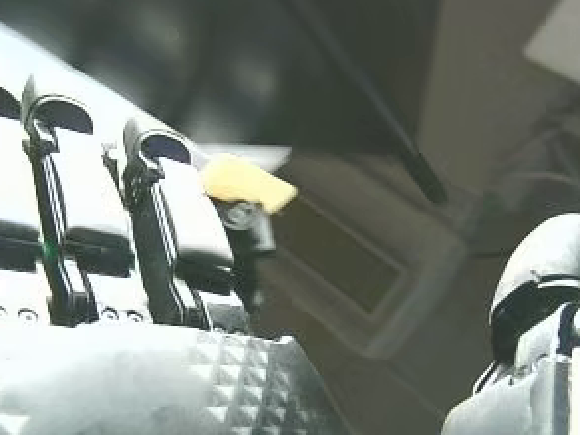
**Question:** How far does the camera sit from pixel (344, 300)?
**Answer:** 2.48 m.

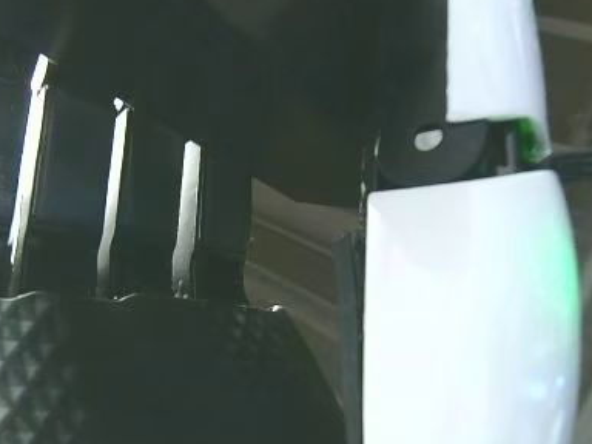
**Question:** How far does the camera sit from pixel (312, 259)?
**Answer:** 2.42 m.

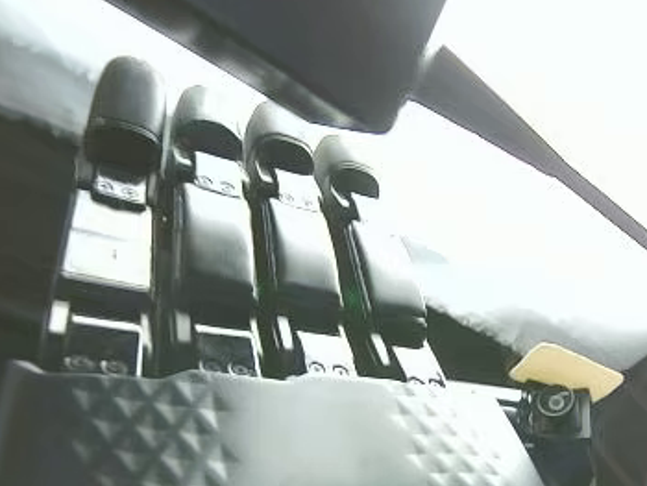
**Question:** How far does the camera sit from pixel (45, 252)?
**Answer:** 0.63 m.

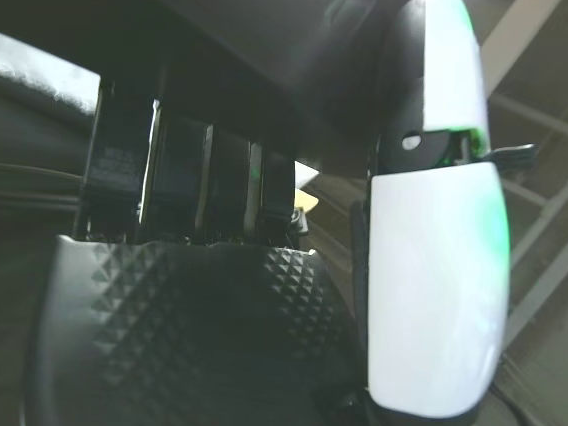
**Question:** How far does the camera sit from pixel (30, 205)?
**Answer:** 0.50 m.

